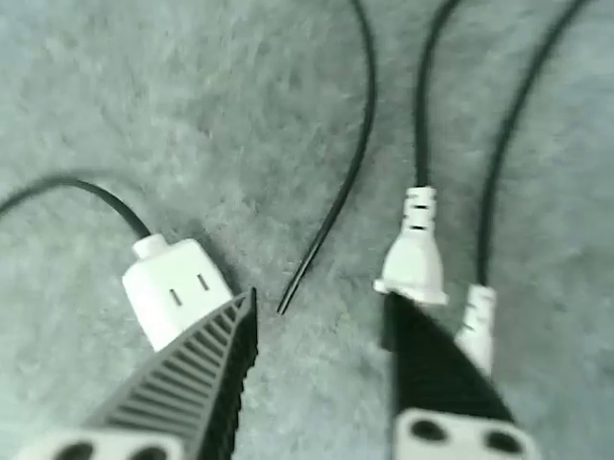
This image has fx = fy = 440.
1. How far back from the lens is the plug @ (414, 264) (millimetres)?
148 mm
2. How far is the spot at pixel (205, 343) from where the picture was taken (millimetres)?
102 mm
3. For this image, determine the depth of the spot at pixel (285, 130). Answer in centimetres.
15.5 cm
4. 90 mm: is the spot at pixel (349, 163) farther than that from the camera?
Yes
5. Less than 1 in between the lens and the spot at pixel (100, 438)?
No
